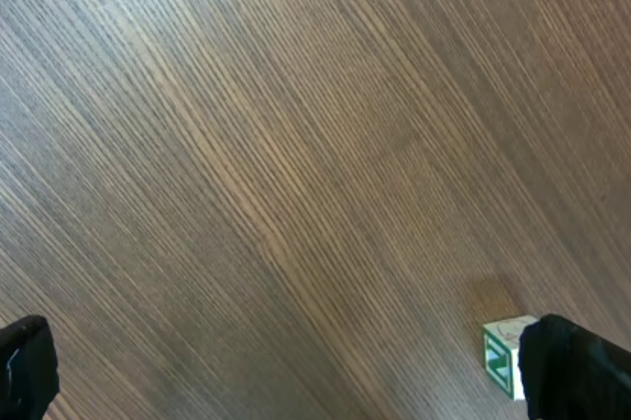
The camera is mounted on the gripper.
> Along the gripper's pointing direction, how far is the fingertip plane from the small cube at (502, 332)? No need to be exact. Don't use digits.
Thirteen centimetres
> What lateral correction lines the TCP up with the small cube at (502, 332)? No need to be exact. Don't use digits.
Eleven centimetres to the right
